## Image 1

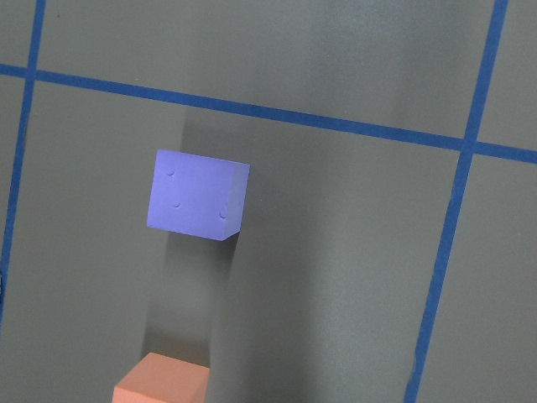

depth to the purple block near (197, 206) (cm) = 28.8
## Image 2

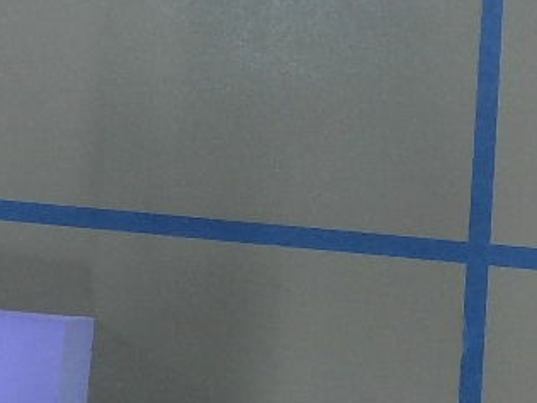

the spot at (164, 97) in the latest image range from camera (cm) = 37.8
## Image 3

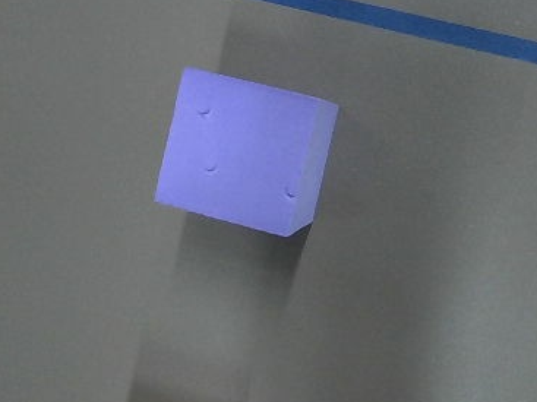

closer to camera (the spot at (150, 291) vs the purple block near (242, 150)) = purple block near (242, 150)
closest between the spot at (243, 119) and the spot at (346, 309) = spot at (243, 119)
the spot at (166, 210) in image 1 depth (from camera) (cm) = 29.2
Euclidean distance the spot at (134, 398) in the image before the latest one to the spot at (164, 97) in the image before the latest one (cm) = 14.3
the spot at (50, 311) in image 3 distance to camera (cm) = 38.1
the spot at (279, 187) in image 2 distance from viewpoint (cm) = 37.4
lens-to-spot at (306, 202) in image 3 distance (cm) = 30.5
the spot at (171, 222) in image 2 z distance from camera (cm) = 37.0
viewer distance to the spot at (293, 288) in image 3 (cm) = 34.6
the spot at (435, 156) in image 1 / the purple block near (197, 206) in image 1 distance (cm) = 19.6
